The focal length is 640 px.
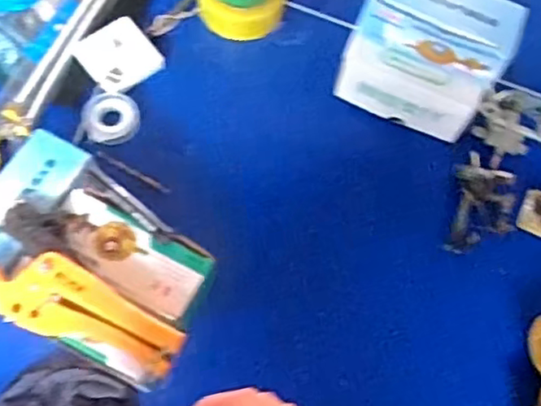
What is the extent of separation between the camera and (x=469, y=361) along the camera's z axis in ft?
2.523

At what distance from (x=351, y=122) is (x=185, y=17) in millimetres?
275

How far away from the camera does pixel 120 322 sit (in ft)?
2.113

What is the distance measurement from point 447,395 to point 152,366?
0.364 metres

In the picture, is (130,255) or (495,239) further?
(495,239)

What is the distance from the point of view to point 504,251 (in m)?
0.767

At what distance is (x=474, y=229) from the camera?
76.7 centimetres

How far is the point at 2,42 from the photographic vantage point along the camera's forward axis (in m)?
0.787

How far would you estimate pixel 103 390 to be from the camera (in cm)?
69.5

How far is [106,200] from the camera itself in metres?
0.705

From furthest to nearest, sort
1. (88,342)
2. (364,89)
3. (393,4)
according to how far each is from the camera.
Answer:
(364,89) → (393,4) → (88,342)

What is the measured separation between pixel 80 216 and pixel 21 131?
0.572ft

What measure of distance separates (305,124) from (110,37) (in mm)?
286

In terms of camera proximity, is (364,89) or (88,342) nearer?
(88,342)

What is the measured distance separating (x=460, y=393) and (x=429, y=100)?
35.2cm

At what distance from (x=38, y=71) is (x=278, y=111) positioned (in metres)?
0.317

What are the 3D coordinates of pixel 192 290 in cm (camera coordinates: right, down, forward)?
(-8.2, 9.0, 68.4)

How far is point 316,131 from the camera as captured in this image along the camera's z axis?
86.9 cm

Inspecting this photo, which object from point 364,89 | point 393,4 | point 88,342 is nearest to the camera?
point 88,342

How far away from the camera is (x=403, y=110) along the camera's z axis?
0.820m

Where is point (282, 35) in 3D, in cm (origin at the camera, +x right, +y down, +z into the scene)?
(1.7, -23.5, 88.0)

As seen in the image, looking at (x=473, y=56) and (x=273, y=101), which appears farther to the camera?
(x=273, y=101)

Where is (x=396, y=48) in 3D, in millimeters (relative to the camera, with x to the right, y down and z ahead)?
(156, -192, 781)
